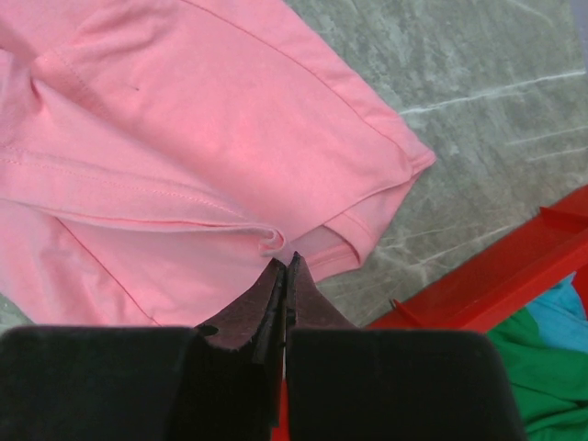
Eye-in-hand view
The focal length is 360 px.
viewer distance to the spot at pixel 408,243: 28.3 cm
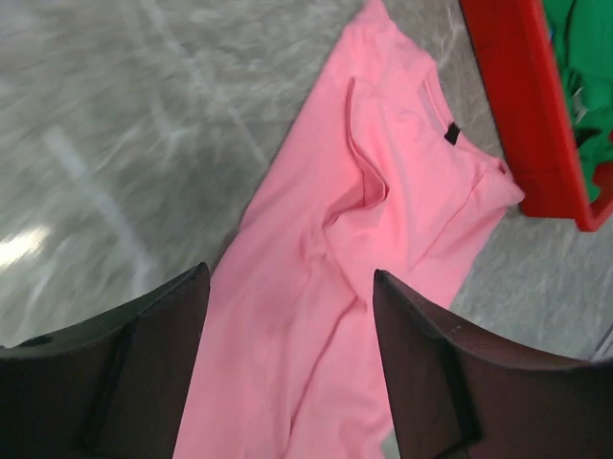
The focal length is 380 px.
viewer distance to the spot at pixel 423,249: 37.2 cm
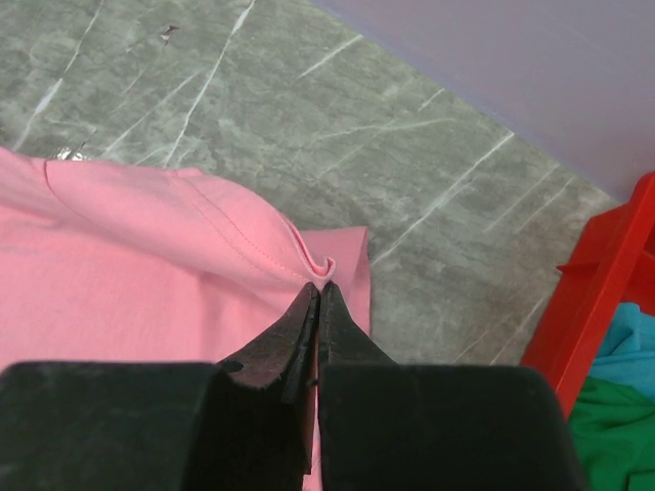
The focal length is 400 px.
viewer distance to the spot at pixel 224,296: 28.0 cm
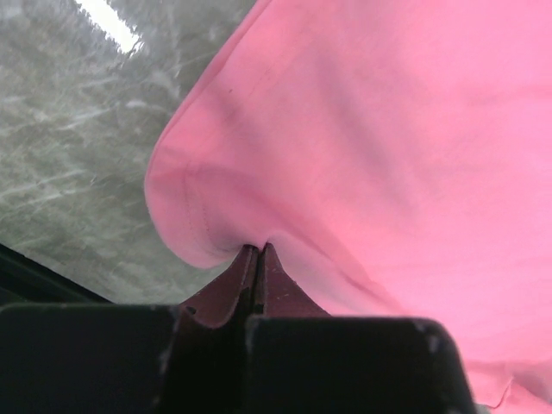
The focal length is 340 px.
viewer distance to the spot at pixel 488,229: 22.3 cm
